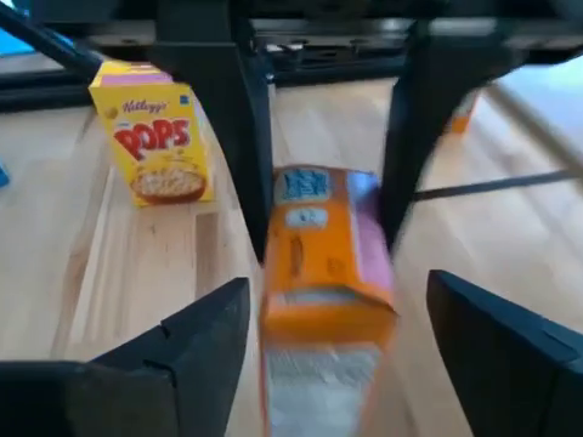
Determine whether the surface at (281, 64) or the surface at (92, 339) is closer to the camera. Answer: the surface at (92, 339)
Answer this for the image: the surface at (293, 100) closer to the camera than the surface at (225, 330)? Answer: no
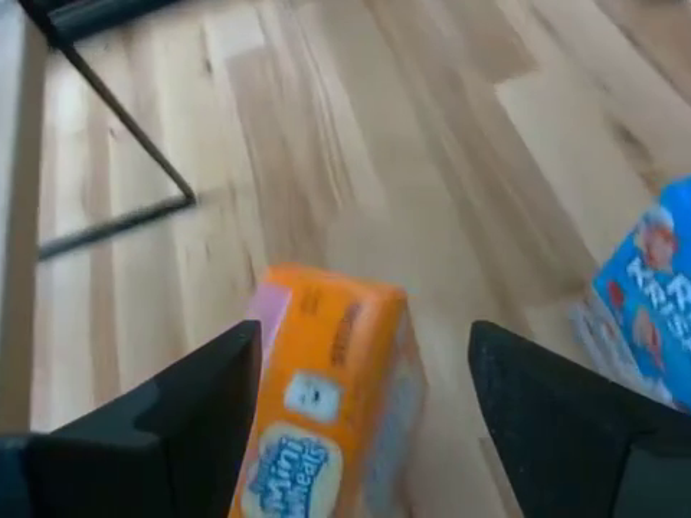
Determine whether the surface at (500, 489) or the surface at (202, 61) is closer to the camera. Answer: the surface at (500, 489)
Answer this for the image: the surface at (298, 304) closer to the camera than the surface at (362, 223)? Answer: yes
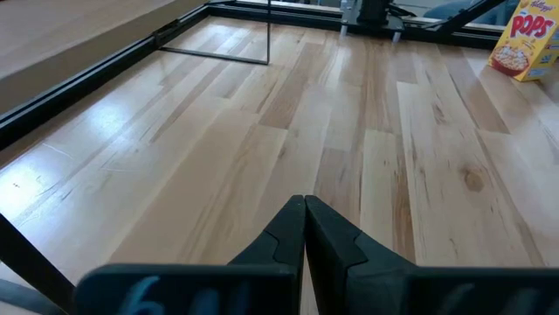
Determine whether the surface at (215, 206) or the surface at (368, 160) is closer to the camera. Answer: the surface at (215, 206)
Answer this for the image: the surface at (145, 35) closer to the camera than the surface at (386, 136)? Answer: yes
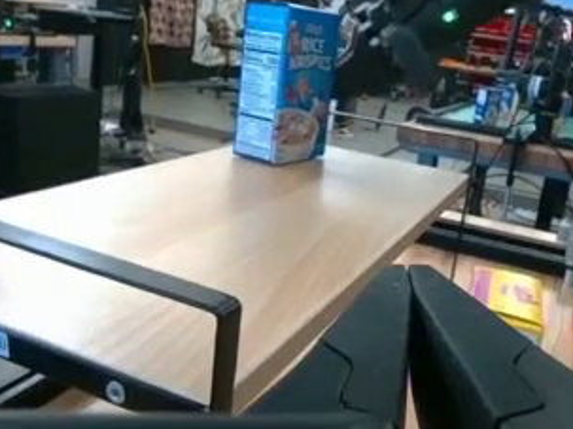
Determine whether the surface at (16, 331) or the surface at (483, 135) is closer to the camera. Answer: the surface at (16, 331)
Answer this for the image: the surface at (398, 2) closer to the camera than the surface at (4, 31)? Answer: yes
